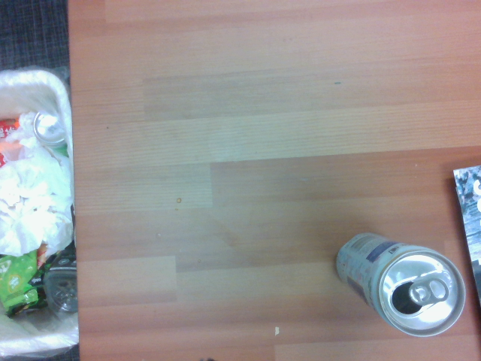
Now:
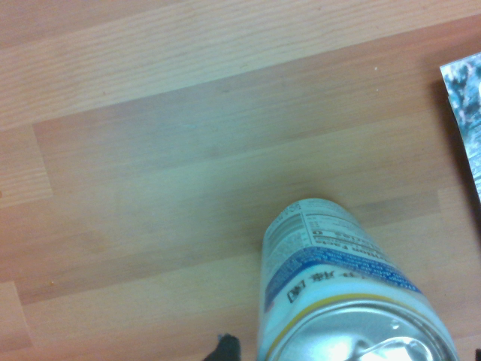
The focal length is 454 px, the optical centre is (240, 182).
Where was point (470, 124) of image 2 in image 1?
[467, 204]
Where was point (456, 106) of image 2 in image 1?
[460, 193]
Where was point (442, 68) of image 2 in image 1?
[454, 170]
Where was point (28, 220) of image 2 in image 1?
[195, 219]
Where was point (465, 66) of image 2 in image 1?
[467, 172]
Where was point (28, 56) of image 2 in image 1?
[216, 124]
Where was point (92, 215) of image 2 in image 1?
[234, 222]
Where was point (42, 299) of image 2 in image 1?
[192, 270]
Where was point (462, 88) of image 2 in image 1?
[464, 183]
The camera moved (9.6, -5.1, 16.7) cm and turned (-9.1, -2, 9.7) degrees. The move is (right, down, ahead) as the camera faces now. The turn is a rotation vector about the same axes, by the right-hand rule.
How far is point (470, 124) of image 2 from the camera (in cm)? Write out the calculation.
In image 1: (467, 204)
Lens distortion: small
Without the rotation = (467, 204) rotated by (9.1, 2, -9.7) degrees = (484, 90)
Shift in y = 90 − 124 = -34 px
Pixels from centre = 90 − 182 = -92 px
Depth = (focal length × move down − pixels from centre × move ahead) ÷ shift = (454 × (-5.1) − (-92) × 16.7) ÷ (-34) = (-2315.4 − (-1536.4)) ÷ (-34) = -779 ÷ (-34) = 22.9 cm
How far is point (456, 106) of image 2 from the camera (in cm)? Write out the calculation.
In image 1: (460, 193)
Lens distortion: small
Without the rotation = (460, 193) rotated by (9.1, 2, -9.7) degrees = (476, 80)
Shift in y = 80 − 106 = -26 px
Pixels from centre = 80 − 182 = -102 px
Depth = (focal length × move down − pixels from centre × move ahead) ÷ shift = (454 × (-5.1) − (-102) × 16.7) ÷ (-26) = (-2315.4 − (-1703.4)) ÷ (-26) = -612 ÷ (-26) = 23.5 cm
